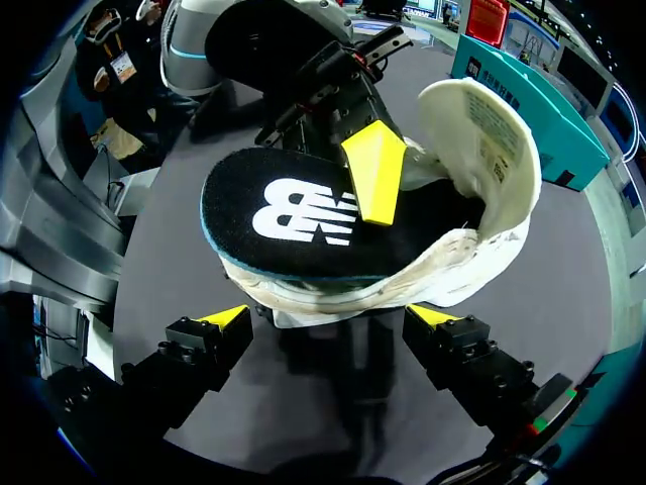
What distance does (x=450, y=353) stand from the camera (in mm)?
64

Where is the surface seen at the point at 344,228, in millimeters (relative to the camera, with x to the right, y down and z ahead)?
(7, -1, 87)

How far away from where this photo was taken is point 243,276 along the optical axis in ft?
0.310

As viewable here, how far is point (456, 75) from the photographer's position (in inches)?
14.19

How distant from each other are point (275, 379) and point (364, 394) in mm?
80

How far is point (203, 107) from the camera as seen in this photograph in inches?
14.00

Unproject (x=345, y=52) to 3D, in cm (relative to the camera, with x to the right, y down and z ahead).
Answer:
(1.0, -9.8, 8.5)

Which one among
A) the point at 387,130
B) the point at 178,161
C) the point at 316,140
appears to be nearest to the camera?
the point at 387,130

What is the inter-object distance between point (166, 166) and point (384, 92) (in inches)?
16.40

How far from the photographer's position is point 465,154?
0.105 metres

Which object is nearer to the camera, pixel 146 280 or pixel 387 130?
pixel 387 130

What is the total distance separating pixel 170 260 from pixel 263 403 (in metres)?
0.191

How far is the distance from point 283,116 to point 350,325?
0.565 ft

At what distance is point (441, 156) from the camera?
12.1cm

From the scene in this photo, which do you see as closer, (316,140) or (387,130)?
(387,130)

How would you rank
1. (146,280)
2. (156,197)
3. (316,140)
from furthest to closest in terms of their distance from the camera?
(156,197) → (146,280) → (316,140)

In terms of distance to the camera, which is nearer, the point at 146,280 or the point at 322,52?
the point at 322,52

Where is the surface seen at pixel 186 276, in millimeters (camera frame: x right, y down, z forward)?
(-157, 49, 197)

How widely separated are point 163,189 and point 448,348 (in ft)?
1.242

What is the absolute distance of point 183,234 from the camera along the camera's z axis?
0.220 m

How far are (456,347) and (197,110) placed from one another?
21.56 inches

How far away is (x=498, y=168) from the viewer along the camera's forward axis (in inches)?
3.41

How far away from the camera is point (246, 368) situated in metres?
0.157
